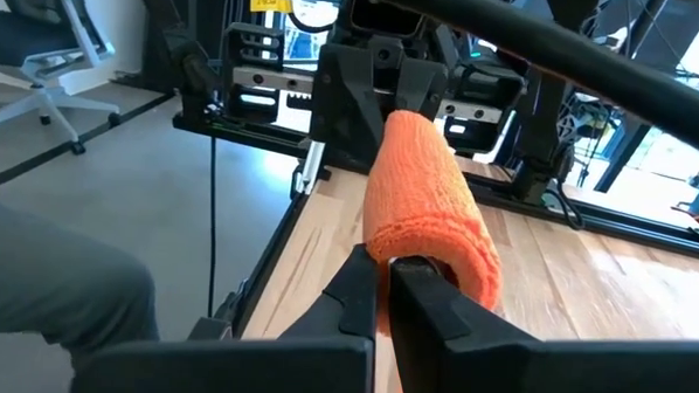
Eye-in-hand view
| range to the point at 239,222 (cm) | 164 |
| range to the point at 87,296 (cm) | 54 |
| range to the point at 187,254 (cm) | 142 |
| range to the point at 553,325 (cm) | 44 |
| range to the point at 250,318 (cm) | 36 |
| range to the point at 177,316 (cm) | 119 |
